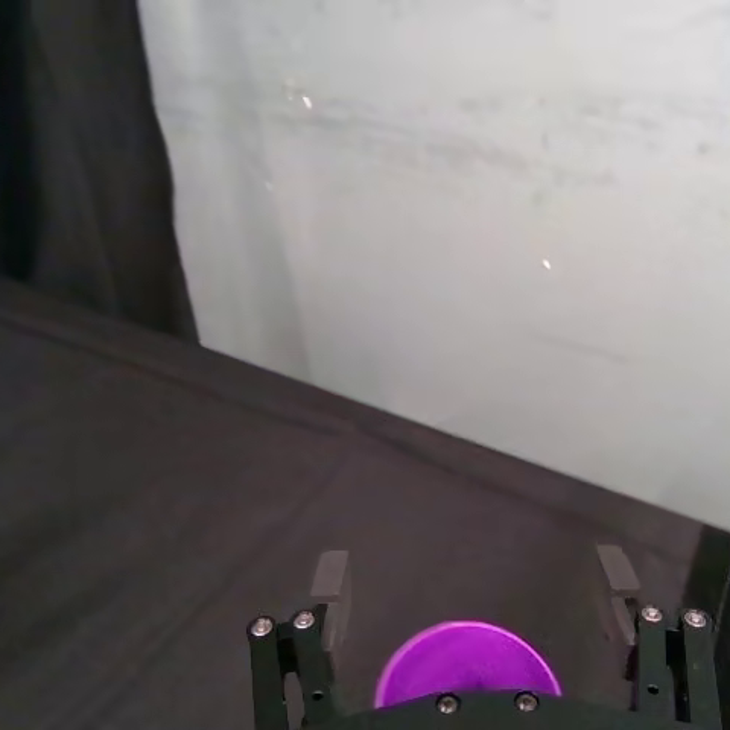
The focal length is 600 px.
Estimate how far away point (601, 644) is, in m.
0.321
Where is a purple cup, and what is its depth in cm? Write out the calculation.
Location: (469, 665)
Edge pixels: (385, 666), (540, 655)
Apparent span = √((540 − 385)² + (666 − 655)²) = 155 px
Actual span ≈ 5.7 cm
Distance from the camera = focal length × actual span ÷ apparent span = 600 × 5.7 ÷ 155 = 22.1 cm
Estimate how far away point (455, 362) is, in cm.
78.0
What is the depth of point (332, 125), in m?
0.704
